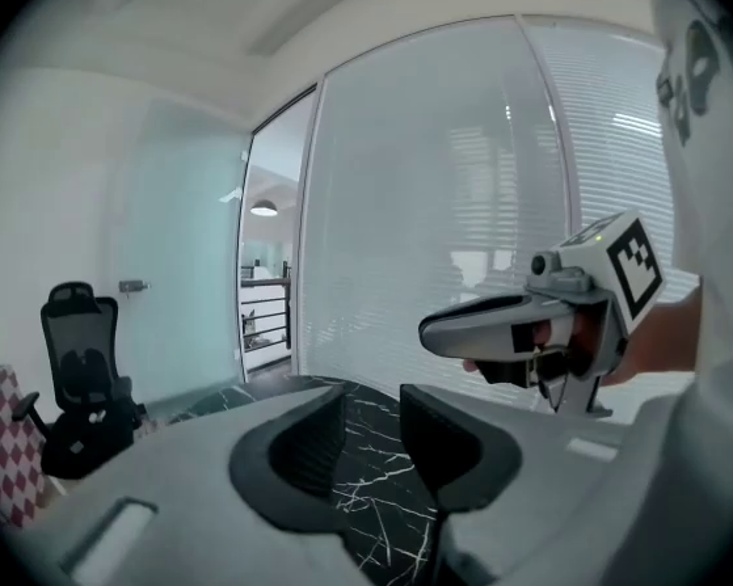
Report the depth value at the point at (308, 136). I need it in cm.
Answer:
93 cm
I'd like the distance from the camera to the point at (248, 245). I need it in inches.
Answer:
86 in
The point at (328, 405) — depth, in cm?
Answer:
7 cm
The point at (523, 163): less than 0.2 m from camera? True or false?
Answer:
False
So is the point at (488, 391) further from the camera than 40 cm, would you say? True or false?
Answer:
True
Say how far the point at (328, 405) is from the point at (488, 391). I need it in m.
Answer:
0.68 m
